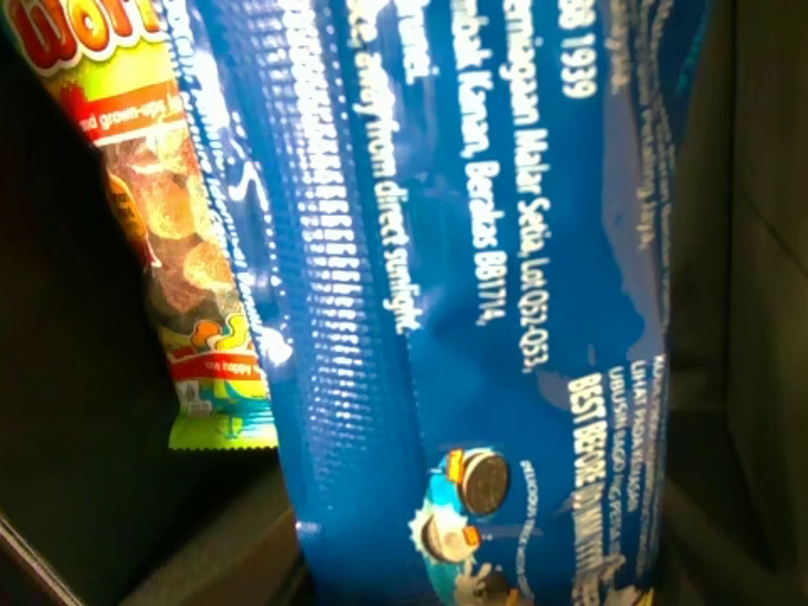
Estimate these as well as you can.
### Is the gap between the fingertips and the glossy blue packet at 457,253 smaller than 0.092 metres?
yes

